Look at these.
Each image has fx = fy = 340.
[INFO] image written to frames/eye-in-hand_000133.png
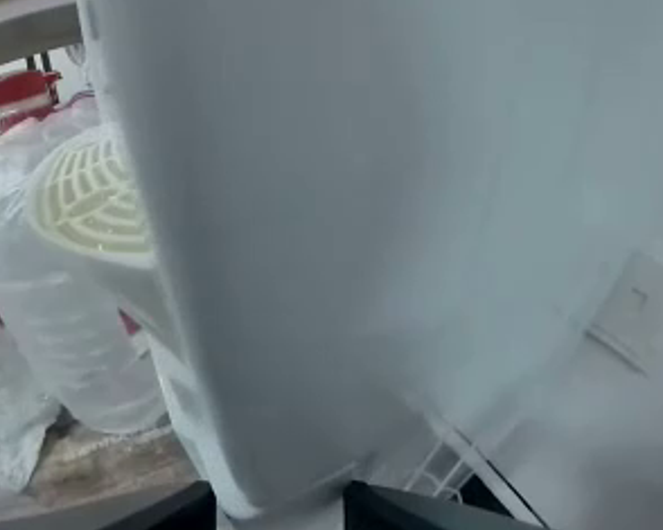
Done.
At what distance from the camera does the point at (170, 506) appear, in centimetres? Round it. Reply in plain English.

Looks like 6 cm.

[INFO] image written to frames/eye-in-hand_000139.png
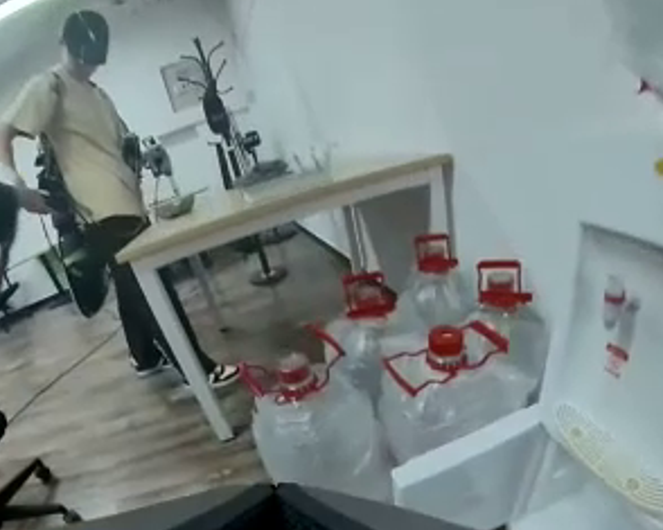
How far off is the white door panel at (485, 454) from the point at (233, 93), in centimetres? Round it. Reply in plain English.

Around 426 cm, point to point.

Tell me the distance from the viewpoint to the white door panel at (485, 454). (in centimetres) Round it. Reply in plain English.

51 cm from the camera.

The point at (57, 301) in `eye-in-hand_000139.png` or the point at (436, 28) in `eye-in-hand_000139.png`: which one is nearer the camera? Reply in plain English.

The point at (436, 28) in `eye-in-hand_000139.png` is nearer.

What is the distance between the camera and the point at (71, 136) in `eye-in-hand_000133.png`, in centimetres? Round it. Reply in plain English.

About 27 cm from the camera.

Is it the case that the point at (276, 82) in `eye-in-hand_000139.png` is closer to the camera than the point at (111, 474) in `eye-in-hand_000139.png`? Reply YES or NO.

NO

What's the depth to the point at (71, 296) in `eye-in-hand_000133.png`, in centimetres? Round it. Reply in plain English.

Approximately 32 cm.

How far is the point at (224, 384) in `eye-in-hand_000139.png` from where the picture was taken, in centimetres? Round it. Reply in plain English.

It's roughly 146 cm from the lens.

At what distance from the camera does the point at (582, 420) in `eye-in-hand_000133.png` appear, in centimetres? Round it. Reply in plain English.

Looks like 27 cm.

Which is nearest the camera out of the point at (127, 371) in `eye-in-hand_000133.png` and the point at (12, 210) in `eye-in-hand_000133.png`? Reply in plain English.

The point at (12, 210) in `eye-in-hand_000133.png` sits closer.

